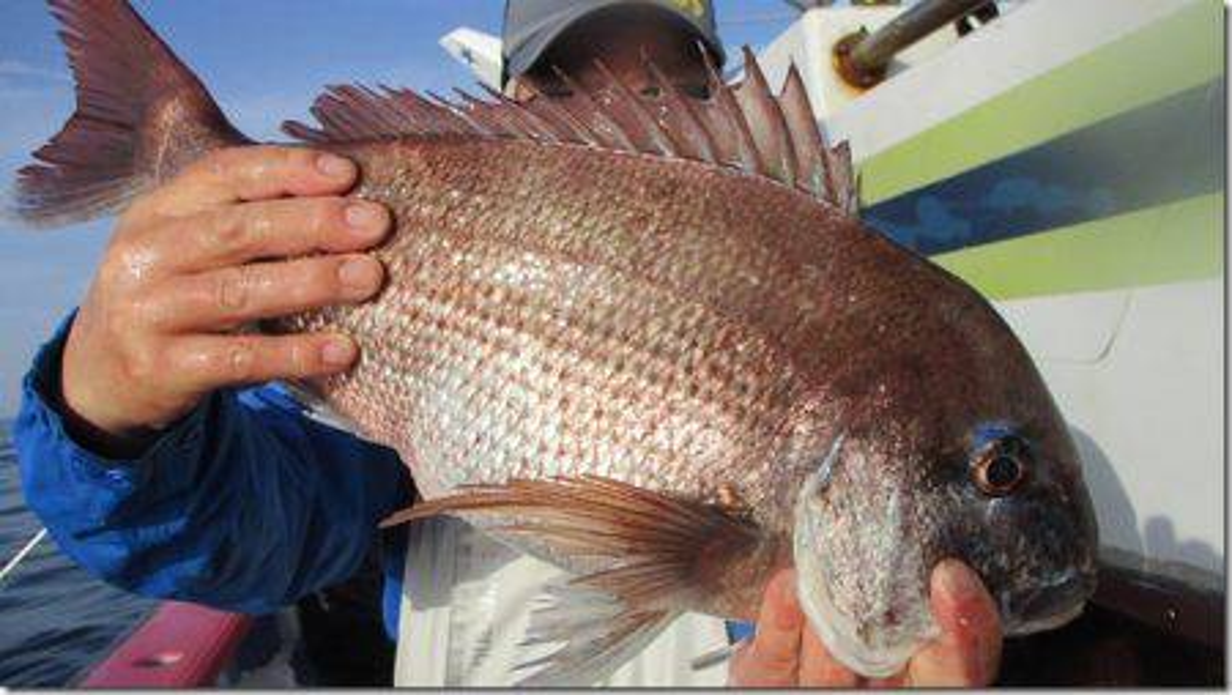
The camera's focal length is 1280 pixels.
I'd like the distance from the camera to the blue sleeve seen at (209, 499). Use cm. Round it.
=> 58 centimeters or so.
